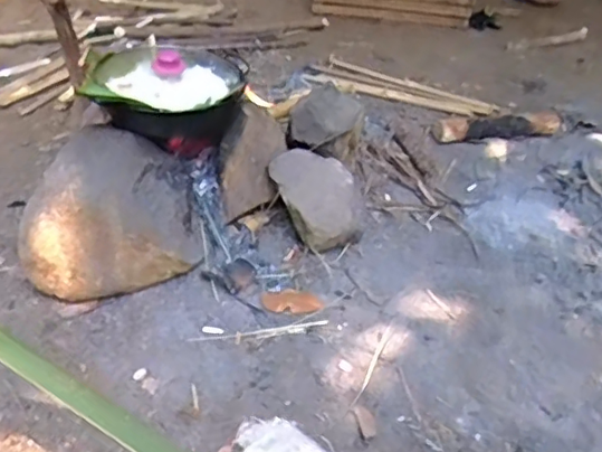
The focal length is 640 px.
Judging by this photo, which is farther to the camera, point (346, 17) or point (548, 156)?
point (346, 17)

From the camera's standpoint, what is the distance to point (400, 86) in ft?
6.411

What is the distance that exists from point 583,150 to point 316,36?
1053mm

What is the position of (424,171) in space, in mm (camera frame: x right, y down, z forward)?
(295, -129, 1504)

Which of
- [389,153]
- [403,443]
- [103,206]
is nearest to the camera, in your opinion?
[403,443]

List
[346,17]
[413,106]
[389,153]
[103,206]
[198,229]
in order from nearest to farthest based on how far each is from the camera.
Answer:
[103,206] → [198,229] → [389,153] → [413,106] → [346,17]

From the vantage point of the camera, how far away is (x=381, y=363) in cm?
101.8

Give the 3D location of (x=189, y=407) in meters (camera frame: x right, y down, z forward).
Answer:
(-0.157, 0.254, 0.913)

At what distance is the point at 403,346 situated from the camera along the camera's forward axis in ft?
3.437

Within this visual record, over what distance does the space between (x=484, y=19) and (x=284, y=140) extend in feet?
5.793

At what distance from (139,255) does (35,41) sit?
4.396ft

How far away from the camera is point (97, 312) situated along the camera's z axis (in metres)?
1.059

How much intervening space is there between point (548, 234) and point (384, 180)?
370 millimetres

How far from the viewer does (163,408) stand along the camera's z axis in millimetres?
907

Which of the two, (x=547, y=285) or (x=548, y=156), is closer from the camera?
(x=547, y=285)

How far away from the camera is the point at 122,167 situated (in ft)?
3.433

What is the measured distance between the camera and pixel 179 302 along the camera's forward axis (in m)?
1.103

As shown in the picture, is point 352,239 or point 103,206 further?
point 352,239

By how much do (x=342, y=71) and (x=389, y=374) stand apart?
1246mm

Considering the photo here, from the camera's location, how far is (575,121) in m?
1.820

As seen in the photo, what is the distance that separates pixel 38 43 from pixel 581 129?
169.4cm

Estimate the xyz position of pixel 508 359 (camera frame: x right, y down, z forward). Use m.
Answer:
(0.340, 0.218, 1.047)

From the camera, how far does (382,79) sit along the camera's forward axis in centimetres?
200.4
